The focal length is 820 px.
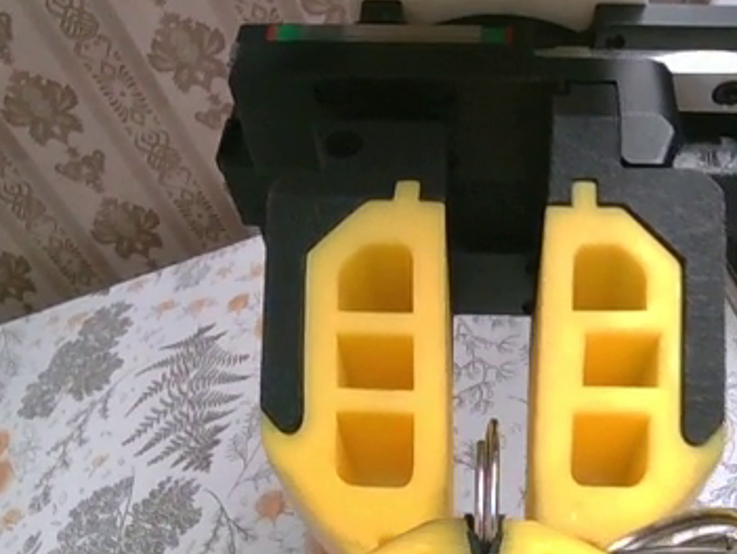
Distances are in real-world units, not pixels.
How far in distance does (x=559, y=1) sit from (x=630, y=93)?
0.03 meters

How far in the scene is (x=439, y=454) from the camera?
110 mm

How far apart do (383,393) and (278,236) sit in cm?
2.8

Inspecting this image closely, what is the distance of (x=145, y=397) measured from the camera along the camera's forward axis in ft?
2.08

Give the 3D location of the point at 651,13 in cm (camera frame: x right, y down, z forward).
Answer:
(4.9, -4.5, 13.5)

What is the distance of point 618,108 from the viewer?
4.84 inches

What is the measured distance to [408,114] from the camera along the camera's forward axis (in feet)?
0.44

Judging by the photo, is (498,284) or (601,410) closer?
(601,410)

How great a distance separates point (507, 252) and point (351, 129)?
1.68 inches

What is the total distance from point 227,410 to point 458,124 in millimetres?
479

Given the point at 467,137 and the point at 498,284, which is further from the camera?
the point at 498,284

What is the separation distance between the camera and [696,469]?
10.6cm

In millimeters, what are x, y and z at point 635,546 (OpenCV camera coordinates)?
(37, 38, 111)

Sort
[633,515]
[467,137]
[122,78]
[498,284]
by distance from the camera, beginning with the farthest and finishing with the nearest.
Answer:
[122,78], [498,284], [467,137], [633,515]

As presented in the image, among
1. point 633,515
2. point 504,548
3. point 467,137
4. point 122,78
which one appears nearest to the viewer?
point 504,548

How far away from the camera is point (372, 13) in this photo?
0.14 metres

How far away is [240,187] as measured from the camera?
15.7 cm

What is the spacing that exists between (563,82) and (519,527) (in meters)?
0.07

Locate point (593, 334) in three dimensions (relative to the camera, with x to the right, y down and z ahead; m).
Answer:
(0.031, 0.008, 0.111)

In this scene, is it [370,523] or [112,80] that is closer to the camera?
[370,523]

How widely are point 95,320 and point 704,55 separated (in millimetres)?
691

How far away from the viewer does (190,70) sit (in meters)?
0.72

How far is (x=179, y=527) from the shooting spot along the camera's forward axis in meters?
0.52
